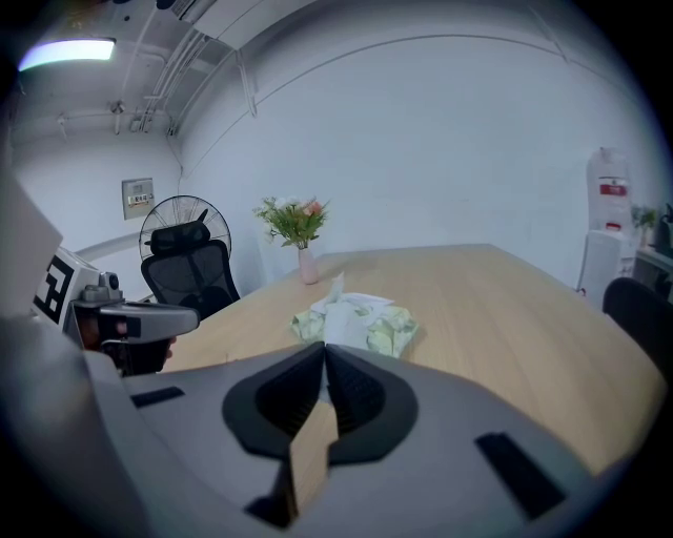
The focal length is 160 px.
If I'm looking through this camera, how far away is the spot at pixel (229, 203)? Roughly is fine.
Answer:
135cm
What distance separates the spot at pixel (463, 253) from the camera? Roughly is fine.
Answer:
55cm
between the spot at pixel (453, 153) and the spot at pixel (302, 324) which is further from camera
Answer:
the spot at pixel (453, 153)
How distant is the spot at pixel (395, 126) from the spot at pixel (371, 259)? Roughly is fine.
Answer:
75cm
